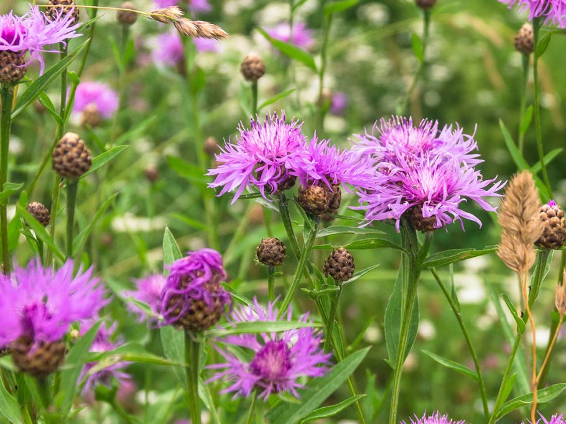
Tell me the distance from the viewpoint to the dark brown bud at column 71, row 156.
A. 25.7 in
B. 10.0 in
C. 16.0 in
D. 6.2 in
C. 16.0 in

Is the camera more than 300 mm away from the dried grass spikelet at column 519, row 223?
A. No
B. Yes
B. Yes

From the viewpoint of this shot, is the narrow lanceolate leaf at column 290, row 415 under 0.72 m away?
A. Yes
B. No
A. Yes

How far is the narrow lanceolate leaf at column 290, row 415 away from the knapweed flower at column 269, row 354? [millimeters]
21 mm

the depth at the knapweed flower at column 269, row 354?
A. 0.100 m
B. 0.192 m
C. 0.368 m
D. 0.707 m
C. 0.368 m

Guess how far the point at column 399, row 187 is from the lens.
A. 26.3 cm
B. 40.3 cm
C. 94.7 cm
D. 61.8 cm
B. 40.3 cm

